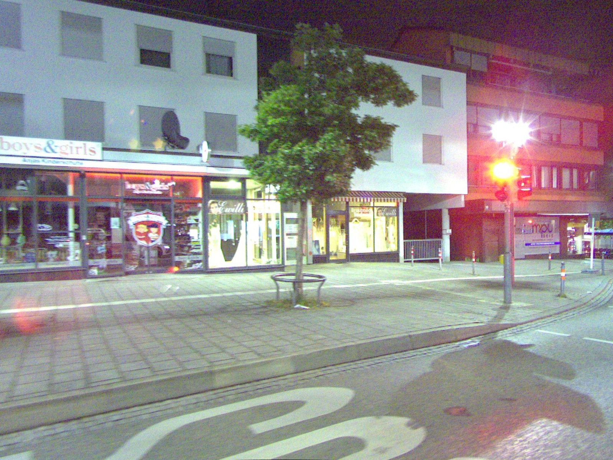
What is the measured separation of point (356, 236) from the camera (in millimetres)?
19425

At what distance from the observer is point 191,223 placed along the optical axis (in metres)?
12.4

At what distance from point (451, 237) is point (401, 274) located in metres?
11.8

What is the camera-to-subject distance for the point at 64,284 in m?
9.07

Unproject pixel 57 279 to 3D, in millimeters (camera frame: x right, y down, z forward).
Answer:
(-6647, 1265, 9705)

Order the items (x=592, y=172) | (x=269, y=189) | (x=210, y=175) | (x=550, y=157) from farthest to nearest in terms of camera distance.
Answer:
(x=592, y=172) → (x=550, y=157) → (x=210, y=175) → (x=269, y=189)

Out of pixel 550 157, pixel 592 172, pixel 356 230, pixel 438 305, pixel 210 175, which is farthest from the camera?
pixel 592 172

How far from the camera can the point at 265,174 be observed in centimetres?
809

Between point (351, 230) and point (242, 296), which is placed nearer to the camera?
point (242, 296)

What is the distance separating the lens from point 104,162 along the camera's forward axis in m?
10.1

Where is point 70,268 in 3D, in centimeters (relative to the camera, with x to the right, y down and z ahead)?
(-664, 103, 1023)

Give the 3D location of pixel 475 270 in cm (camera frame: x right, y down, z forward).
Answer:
(707, 161, 1624)

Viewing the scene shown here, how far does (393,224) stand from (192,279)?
1222cm

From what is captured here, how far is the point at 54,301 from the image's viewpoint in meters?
7.11

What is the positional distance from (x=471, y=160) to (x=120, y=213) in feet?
65.1

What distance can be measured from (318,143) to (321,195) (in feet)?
5.31

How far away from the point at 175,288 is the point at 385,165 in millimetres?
12939

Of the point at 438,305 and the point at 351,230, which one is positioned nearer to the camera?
the point at 438,305

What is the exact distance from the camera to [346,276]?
12.1m

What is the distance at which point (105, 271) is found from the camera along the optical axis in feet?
35.1

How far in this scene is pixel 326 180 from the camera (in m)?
7.02

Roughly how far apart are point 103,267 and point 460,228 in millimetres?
19823

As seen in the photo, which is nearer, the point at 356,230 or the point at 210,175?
the point at 210,175
